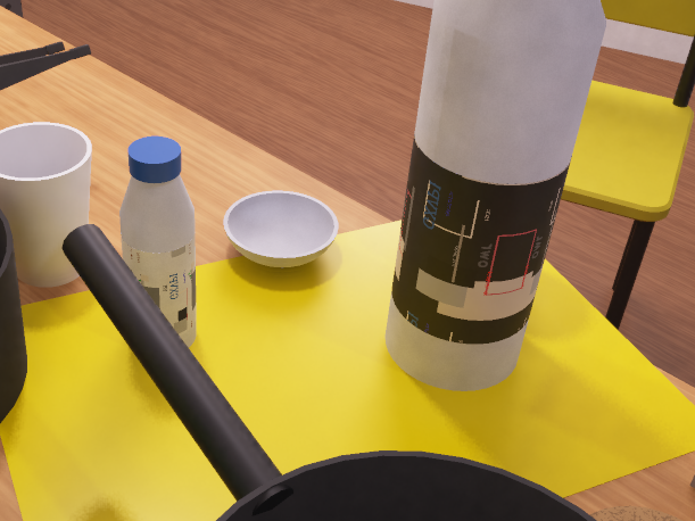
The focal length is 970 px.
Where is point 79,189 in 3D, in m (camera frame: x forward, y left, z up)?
(0.622, 0.174, 0.046)

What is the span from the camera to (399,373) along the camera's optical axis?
0.623 m

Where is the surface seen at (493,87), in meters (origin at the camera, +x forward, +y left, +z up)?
(0.489, -0.072, 0.086)

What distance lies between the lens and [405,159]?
254.7 centimetres

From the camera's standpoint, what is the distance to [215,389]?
42.9 centimetres

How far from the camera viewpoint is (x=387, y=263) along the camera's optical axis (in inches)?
28.07

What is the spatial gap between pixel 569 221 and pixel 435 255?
1887 mm

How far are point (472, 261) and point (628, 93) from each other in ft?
4.878

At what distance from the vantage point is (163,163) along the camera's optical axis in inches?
21.14

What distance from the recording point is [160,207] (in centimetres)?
55.1

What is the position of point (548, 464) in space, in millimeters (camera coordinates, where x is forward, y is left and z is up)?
(574, -117, -119)

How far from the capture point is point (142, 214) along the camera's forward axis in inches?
21.75

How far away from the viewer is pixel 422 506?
1.437 ft

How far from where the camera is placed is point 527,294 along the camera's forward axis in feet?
1.917
